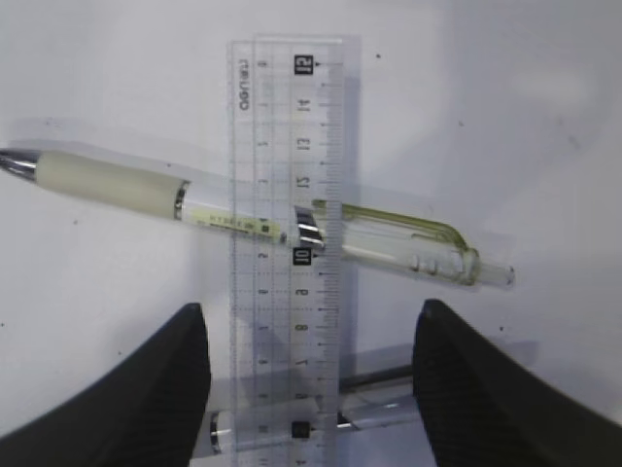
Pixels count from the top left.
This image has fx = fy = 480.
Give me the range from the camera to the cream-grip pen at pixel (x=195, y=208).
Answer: About 5.2 in
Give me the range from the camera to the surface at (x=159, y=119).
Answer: About 5.4 in
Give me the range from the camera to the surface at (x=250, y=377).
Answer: About 5.3 in
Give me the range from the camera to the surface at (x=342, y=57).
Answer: About 4.9 in
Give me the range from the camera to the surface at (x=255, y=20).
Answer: About 5.3 in
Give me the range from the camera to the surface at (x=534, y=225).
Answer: About 5.6 in
